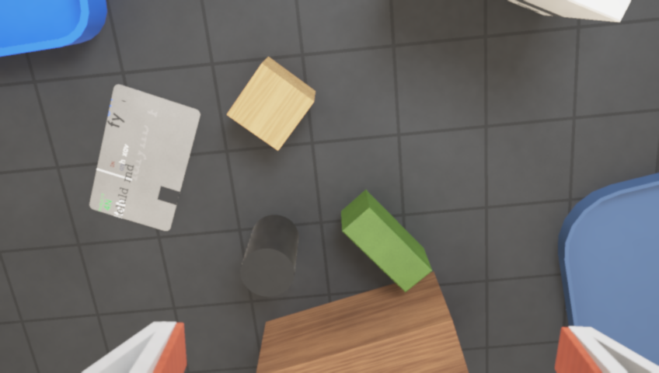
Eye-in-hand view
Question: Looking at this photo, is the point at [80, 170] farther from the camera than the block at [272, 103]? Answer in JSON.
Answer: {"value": true}

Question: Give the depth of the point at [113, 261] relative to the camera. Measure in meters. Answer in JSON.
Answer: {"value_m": 0.375}

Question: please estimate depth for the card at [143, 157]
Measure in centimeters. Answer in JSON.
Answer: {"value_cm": 35.0}

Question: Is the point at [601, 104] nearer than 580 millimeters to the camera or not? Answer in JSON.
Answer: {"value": true}

